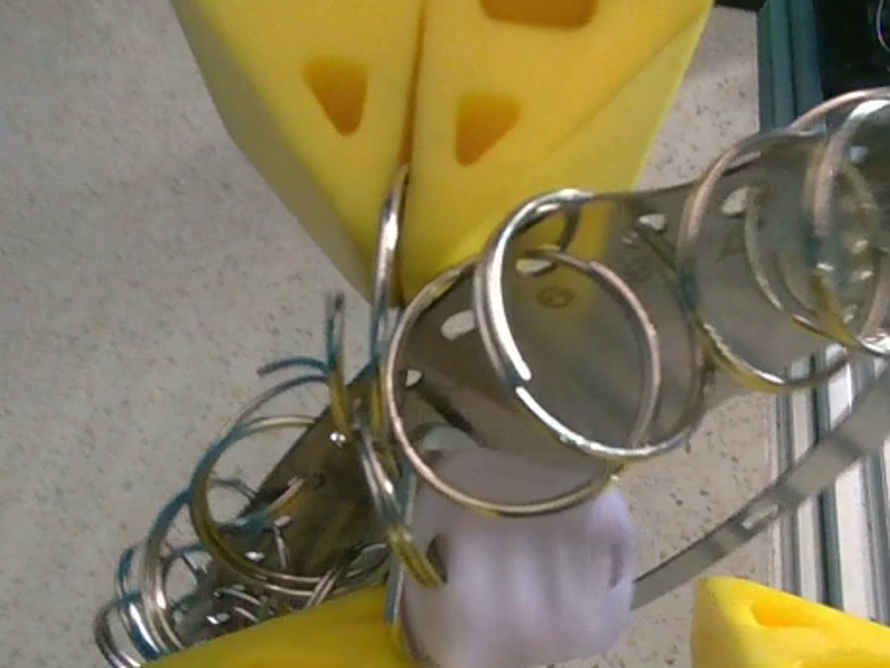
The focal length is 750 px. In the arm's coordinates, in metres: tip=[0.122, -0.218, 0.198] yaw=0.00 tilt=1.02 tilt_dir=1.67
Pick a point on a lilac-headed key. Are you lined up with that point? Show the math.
Lilac-headed key: at (522, 576)
Spot straight below the gripper: (569, 614)
Gap right in the image ≈ 0.000 m
Gap up in the image ≈ -0.002 m
Image right, in the arm's axes = (cos(yaw), sin(yaw)) = (cos(0.00), sin(0.00)) = (1.000, 0.000)
Image up, in the arm's axes = (-sin(yaw), cos(yaw)) = (0.000, 1.000)
Move = gap right * image right + gap up * image up = 0.000 * (1.000, 0.000) + (-0.002) * (0.000, 1.000) = (0.000, -0.002) m
New position = tip + move = (0.122, -0.218) + (0.000, -0.002) = (0.122, -0.220) m
Length of the move = sqrt(0.000^2 + (-0.002)^2) = 0.002 m
Lined up (within 0.02 m)? 0.002 < 0.02, so yes
